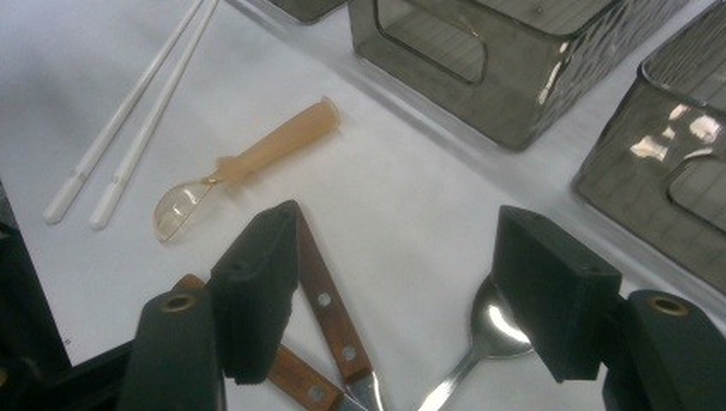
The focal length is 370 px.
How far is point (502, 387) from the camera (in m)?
0.156
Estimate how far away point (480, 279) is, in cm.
18.2
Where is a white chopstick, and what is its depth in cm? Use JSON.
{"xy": [62, 201], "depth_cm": 22.3}
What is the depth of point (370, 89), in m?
0.260
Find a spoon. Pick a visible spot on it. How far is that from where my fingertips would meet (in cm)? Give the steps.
Where the fingertips would meet: pixel (392, 227), depth: about 11.2 cm
Spoon: pixel (314, 124), depth: about 22.7 cm
Ahead = object depth - fingertip depth = 22.7 - 11.2 = 11.5 cm
Right of the fingertips: about -3.8 cm
Down from the fingertips: about -5.6 cm
Total distance = sqrt(ahead^2 + right^2 + down^2) = sqrt(11.5^2 + (-3.8)^2 + (-5.6)^2) = 13.3 cm
